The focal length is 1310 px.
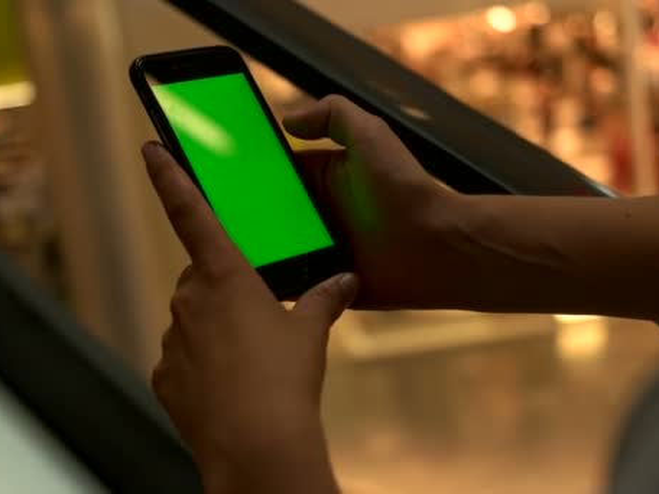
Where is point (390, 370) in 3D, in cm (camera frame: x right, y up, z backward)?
(21, -42, -443)

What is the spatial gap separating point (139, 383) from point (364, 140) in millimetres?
441

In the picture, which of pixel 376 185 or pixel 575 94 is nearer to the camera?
pixel 376 185

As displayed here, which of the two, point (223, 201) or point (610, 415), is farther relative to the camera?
point (610, 415)

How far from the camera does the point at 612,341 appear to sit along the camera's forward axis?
4.40 metres

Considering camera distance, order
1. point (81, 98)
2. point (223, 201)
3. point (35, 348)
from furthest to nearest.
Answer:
point (81, 98) → point (35, 348) → point (223, 201)

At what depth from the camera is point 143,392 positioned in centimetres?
126

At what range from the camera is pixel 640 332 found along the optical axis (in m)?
4.48

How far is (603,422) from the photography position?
394 centimetres

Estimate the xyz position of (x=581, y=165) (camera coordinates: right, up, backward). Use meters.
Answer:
(0.82, 0.26, -4.25)

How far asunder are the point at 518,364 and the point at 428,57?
1.06m

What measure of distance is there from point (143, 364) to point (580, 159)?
5.12 feet

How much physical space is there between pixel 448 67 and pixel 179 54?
10.9 feet

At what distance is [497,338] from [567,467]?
2.70ft

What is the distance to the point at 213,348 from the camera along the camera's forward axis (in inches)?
27.6

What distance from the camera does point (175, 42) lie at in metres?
3.54

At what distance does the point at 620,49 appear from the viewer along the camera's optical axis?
160 inches

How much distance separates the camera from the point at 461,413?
4082mm

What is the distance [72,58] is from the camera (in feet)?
12.2

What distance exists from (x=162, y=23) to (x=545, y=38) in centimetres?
127

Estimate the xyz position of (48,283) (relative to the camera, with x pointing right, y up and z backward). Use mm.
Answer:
(-977, -128, -4523)

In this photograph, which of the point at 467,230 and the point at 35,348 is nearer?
the point at 467,230

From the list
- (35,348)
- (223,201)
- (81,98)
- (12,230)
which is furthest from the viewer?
(12,230)
